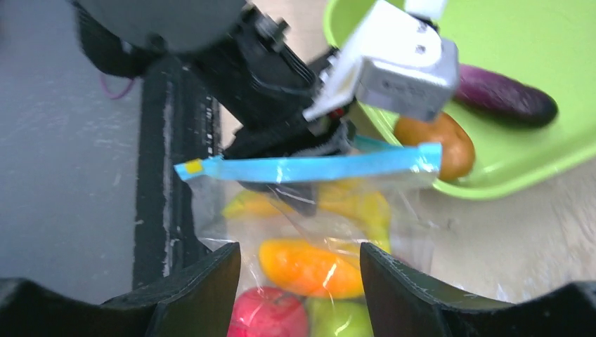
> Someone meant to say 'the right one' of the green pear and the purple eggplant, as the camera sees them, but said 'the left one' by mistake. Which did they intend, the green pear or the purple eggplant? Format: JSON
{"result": "the purple eggplant"}
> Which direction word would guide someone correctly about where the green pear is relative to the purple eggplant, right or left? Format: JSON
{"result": "left"}
